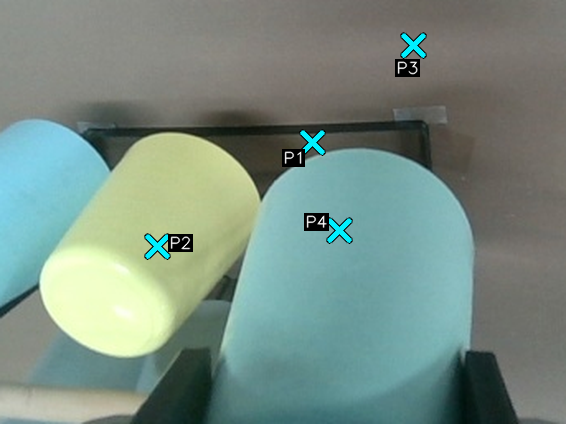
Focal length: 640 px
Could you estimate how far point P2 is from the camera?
26.6 cm.
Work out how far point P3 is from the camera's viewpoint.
About 34.0 cm.
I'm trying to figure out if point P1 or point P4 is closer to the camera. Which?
Going with point P4.
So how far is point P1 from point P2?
I'd say 14.6 cm.
